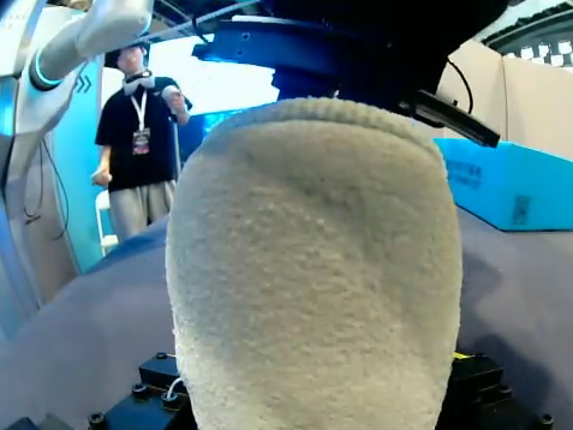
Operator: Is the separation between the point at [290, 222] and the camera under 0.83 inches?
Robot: No
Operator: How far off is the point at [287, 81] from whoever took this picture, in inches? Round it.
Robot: 3 inches
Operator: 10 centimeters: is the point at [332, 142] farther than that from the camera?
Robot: No
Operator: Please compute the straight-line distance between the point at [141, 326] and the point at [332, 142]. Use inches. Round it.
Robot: 8 inches
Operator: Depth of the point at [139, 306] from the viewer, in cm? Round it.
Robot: 20 centimeters
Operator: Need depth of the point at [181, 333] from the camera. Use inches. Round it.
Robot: 2 inches
